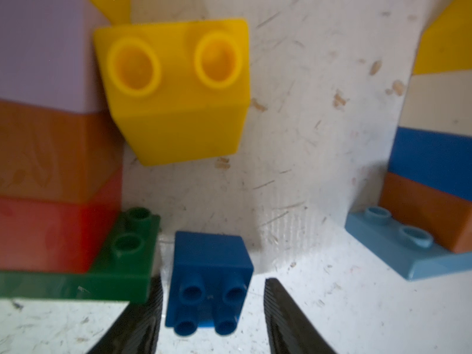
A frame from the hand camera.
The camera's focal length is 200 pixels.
If the small blue lego brick located at (402, 244) stays put and the yellow brick located at (176, 69) is nudged so they touch, which way is the yellow brick located at (176, 69) nudged, left or right, as the camera sees it?
Options: right | left
Answer: right
If I rotate the picture 270 degrees clockwise, is the gripper below or above the small blue lego brick located at (402, 244)?
Options: above | below
Answer: below
If this photo were flipped upside down, would the small blue lego brick located at (402, 244) appear below the yellow brick located at (176, 69)?
Options: no | yes
Answer: no
